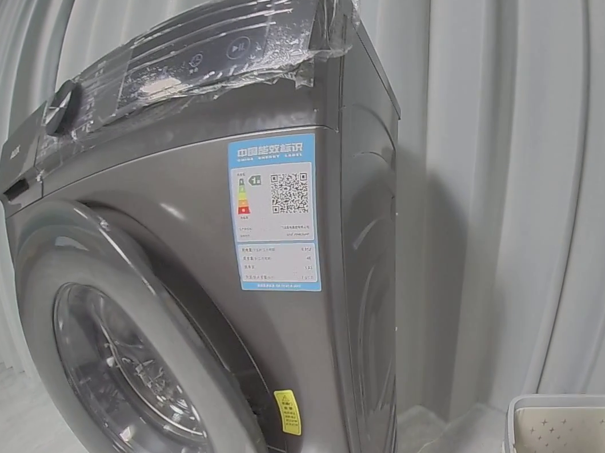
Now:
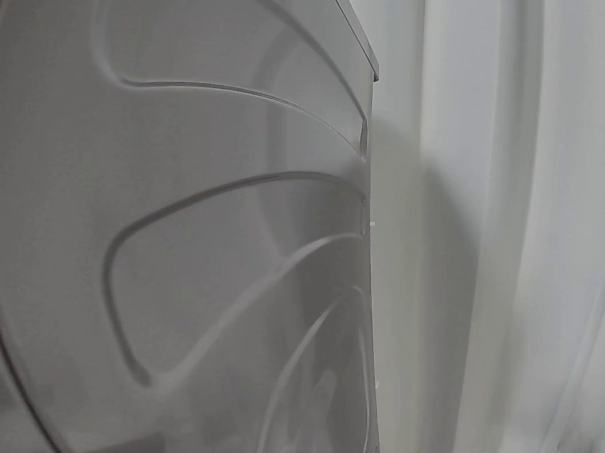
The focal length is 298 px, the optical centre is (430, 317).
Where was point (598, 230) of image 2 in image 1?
[555, 222]
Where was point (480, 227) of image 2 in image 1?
[468, 220]
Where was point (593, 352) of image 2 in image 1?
[561, 319]
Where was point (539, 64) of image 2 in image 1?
[513, 100]
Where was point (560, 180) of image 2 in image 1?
[527, 186]
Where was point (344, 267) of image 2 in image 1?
[387, 237]
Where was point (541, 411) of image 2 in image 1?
[521, 365]
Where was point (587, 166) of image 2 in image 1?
[546, 175]
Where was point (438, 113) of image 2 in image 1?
[439, 140]
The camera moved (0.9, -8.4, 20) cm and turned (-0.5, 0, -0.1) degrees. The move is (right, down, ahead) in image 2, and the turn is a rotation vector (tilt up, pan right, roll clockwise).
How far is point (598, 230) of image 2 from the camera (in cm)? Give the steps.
Match in image 1: (555, 222)
Lens distortion: too large to triangulate
Depth ≈ 47.3 cm
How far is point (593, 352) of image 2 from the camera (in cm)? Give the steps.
Match in image 1: (561, 319)
Lens distortion: too large to triangulate
Depth ≈ 64.7 cm
